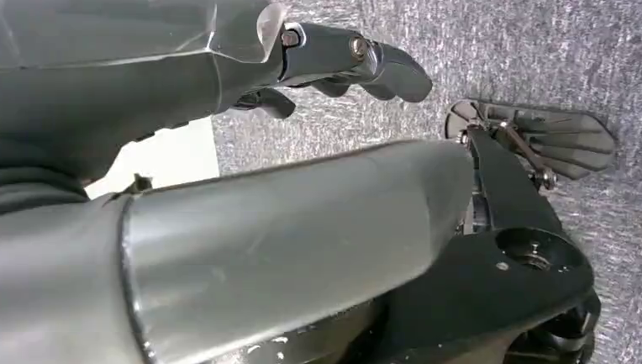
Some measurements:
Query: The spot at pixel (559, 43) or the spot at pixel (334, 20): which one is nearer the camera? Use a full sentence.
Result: Between the spot at pixel (334, 20) and the spot at pixel (559, 43), the nearer to the camera turns out to be the spot at pixel (559, 43).
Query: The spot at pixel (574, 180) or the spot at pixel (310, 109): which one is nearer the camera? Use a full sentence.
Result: Between the spot at pixel (310, 109) and the spot at pixel (574, 180), the nearer to the camera turns out to be the spot at pixel (574, 180).
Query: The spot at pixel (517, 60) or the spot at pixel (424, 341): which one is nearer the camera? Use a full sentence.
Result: Between the spot at pixel (424, 341) and the spot at pixel (517, 60), the nearer to the camera turns out to be the spot at pixel (424, 341).
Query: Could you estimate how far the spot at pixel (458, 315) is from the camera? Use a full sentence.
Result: The camera sees the spot at pixel (458, 315) at a depth of 0.167 m.
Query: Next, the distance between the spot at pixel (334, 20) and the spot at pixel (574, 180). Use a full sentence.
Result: The spot at pixel (574, 180) lies at a distance from the spot at pixel (334, 20) of about 0.525 m.
